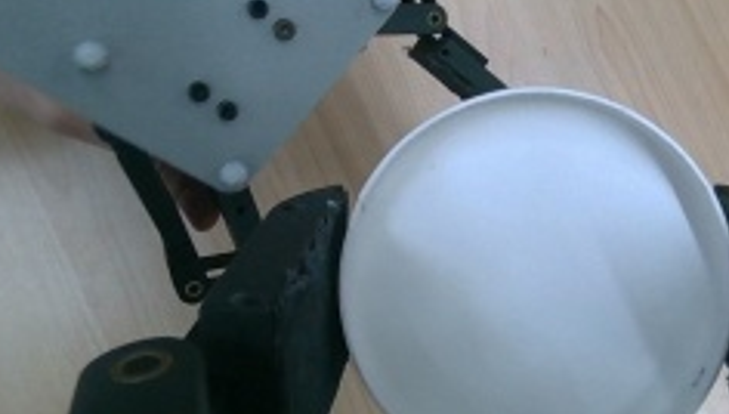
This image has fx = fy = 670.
sensor-to-spot at pixel column 563, row 196 distance: 3.4 inches
depth reading for the spot at pixel column 532, row 341: 3.4 inches
the spot at pixel column 189, row 20 depth estimate: 5.5 inches
distance between the spot at pixel column 545, row 168 and the spot at pixel column 189, row 20: 3.4 inches
the spot at pixel column 594, row 4 depth (from camera): 13.5 inches
the spot at pixel column 588, row 322 depth from viewpoint: 3.3 inches
